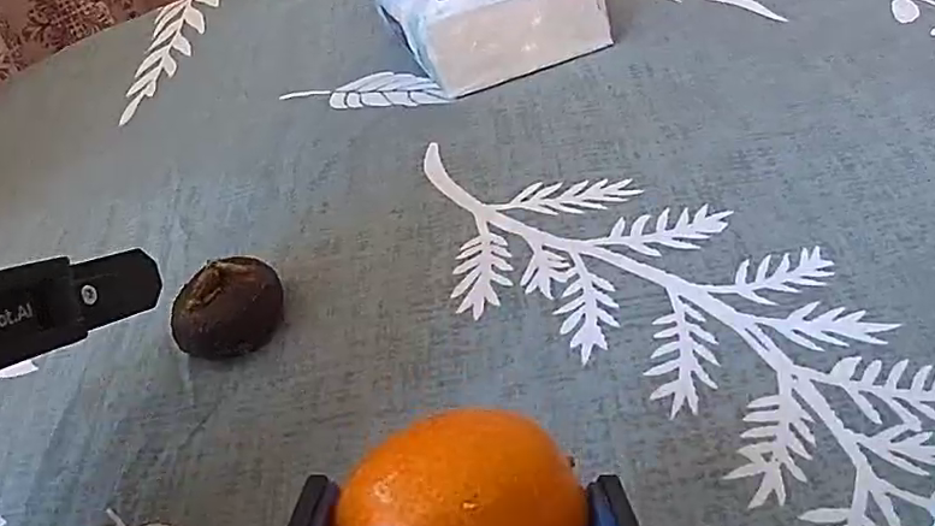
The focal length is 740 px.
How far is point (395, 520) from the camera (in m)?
0.105
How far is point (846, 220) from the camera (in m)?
0.225
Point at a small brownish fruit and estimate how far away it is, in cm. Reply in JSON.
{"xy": [226, 313], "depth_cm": 24.4}
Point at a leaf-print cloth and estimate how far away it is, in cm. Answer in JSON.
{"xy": [741, 243], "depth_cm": 23.1}
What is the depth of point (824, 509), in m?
0.156
